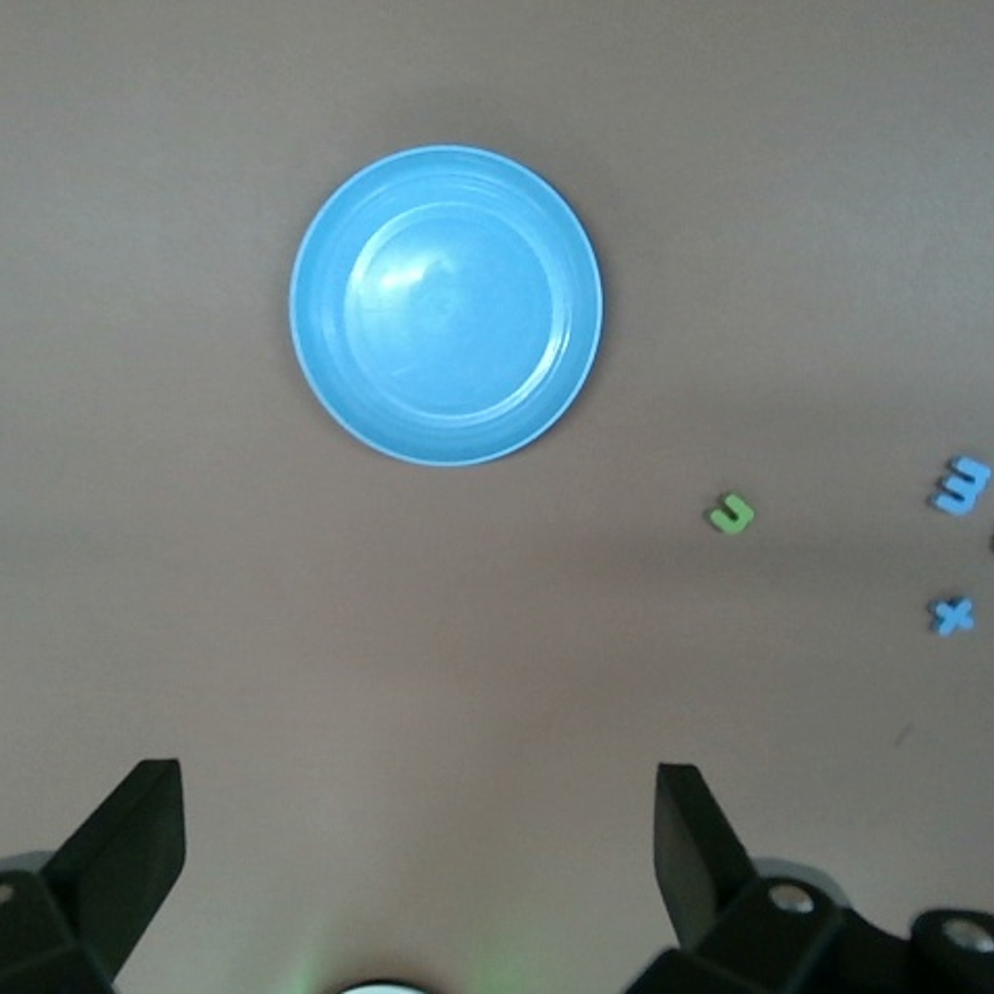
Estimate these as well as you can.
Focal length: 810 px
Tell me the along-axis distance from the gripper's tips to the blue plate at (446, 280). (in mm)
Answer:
376
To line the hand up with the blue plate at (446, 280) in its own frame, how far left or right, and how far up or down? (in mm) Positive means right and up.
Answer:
-5, 177
